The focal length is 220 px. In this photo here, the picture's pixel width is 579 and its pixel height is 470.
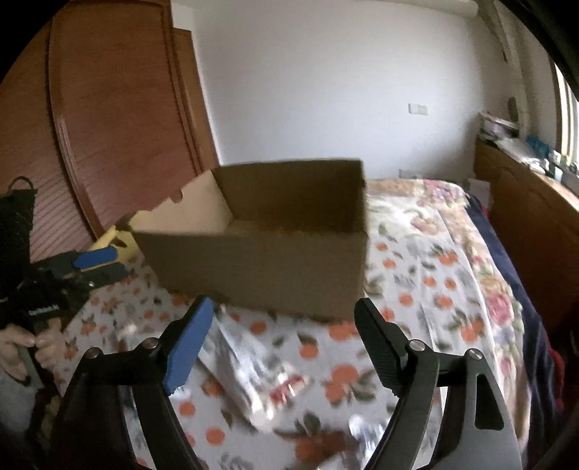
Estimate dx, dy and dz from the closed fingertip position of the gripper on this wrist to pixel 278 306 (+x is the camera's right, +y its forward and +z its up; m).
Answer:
(-0.007, 0.131, -0.044)

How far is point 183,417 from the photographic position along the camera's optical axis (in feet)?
0.530

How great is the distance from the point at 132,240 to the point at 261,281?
59.0 centimetres

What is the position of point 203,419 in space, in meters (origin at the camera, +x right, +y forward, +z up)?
(-0.081, 0.161, -0.185)

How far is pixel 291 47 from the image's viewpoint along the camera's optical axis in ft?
4.490

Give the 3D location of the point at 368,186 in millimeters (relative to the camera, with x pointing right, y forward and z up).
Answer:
(454, 1110, 282)

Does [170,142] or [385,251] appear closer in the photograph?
[385,251]

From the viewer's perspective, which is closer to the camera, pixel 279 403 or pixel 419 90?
pixel 279 403

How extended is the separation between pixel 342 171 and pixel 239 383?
35.0cm

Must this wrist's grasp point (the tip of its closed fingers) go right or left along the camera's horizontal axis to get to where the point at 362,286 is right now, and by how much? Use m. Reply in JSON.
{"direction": "right", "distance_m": 0.075}

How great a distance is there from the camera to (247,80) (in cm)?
165.1

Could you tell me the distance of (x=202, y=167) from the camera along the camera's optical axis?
1.205m

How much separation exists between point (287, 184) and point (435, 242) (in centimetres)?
29.4

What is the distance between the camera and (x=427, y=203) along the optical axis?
929mm

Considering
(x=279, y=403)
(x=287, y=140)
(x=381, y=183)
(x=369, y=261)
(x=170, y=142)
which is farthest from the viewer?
(x=287, y=140)

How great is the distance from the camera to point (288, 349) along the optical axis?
22.7cm

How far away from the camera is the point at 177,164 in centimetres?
103.4

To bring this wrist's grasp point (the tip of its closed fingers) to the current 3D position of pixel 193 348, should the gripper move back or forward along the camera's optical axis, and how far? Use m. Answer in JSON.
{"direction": "back", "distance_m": 0.048}

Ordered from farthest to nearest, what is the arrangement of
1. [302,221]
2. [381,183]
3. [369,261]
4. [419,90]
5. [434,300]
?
[419,90], [381,183], [302,221], [369,261], [434,300]

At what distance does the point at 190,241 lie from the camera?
22.9cm

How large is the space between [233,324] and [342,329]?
0.423ft

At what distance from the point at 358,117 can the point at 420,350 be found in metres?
1.958

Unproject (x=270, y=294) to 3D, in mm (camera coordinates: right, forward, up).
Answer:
(-15, 248, -62)

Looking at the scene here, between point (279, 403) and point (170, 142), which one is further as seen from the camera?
point (170, 142)

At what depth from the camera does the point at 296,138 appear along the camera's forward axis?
1.888 m

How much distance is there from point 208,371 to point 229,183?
1.176 ft

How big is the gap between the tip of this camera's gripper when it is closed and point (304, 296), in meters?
0.109
